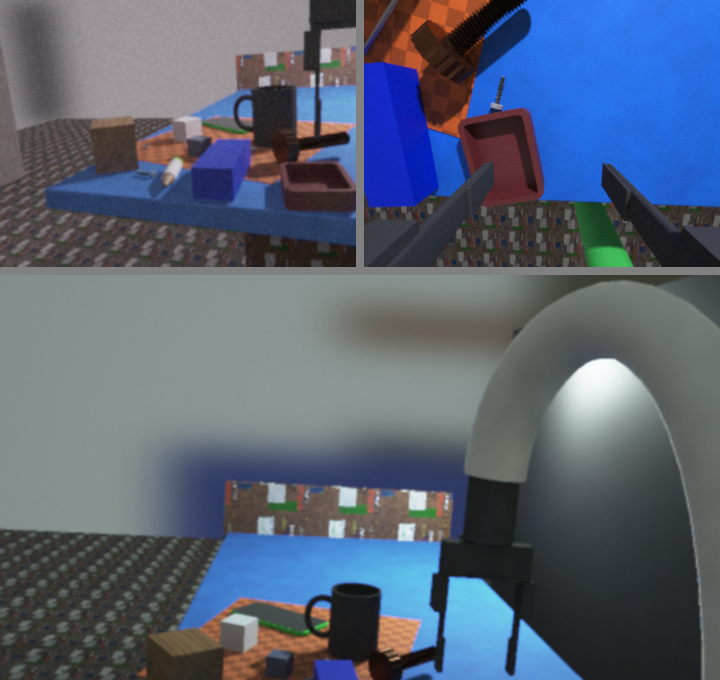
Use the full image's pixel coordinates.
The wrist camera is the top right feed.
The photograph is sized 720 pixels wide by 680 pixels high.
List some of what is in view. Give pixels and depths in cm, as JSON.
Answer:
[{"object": "hex key", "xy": [380, 25], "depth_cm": 17.1}, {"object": "tray", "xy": [505, 154], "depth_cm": 19.1}, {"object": "bolt", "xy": [499, 96], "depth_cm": 17.5}, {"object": "block", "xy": [396, 138], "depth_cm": 15.7}]

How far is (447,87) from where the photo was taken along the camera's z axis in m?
0.183

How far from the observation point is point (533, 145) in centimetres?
16.9

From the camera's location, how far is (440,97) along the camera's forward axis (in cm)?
18.5

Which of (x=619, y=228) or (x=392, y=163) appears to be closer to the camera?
(x=392, y=163)

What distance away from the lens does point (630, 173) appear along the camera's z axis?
19.1 cm

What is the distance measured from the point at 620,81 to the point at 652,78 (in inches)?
1.17

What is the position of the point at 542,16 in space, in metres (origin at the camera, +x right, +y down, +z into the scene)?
(0.001, -0.108, 0.166)

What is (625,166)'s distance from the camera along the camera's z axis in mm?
190

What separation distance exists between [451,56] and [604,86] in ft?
0.448

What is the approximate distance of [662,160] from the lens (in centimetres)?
18.6

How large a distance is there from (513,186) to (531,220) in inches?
41.67

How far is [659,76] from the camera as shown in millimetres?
171

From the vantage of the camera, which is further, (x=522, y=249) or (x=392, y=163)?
(x=522, y=249)

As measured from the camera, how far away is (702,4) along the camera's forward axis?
0.158 meters

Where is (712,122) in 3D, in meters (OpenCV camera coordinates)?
(0.168, -0.011, 0.176)

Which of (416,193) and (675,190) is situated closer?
(416,193)

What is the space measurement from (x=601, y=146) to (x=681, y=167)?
0.086m
